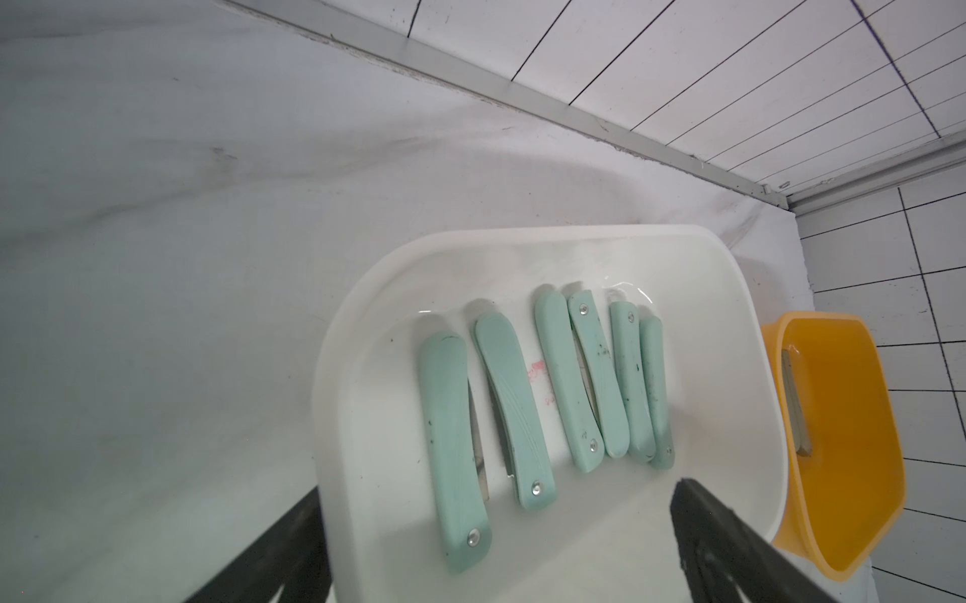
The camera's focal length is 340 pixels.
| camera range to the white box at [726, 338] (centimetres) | 23.3 |
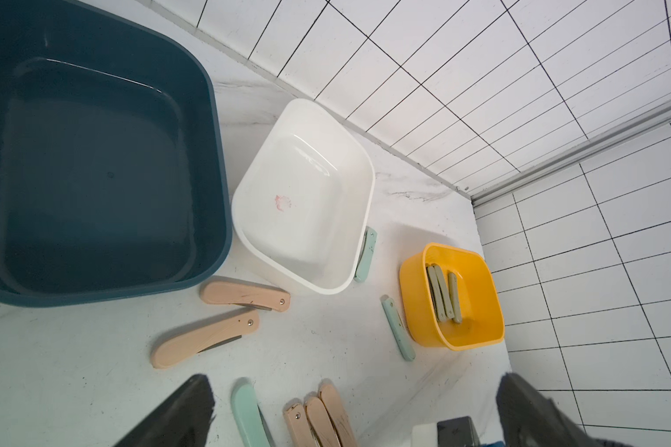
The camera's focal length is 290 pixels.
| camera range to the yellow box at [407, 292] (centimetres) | 48.6 |
